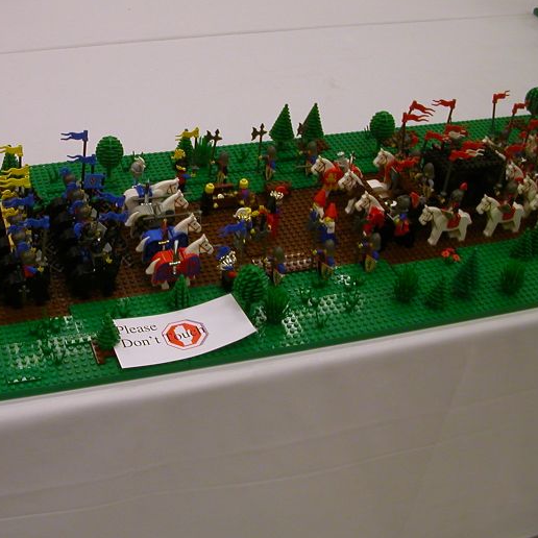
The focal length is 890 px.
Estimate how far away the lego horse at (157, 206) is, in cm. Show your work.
Edge pixels: (124, 223), (188, 201)
Physical size ~ 7.8 cm
Size in the image = sqrt((188 - 124)**2 + (223 - 201)**2) = 68 px
Distance from the camera = focal length * physical size / size in the image = 890 * 7.8 / 68 = 102.1 cm
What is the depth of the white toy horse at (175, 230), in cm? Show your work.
Edge pixels: (134, 249), (200, 225)
Physical size ~ 7.9 cm
Size in the image = sqrt((200 - 134)**2 + (249 - 225)**2) = 70 px
Distance from the camera = focal length * physical size / size in the image = 890 * 7.9 / 70 = 100.4 cm
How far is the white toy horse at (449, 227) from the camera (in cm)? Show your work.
Edge pixels: (419, 222), (471, 222)
Physical size ~ 6.3 cm
Size in the image = 471 - 419 = 52 px
Distance from the camera = focal length * physical size / size in the image = 890 * 6.3 / 52 = 107.8 cm
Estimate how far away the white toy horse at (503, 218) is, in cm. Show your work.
Edge pixels: (477, 212), (525, 212)
Physical size ~ 5.9 cm
Size in the image = 525 - 477 = 48 px
Distance from the camera = focal length * physical size / size in the image = 890 * 5.9 / 48 = 109.4 cm
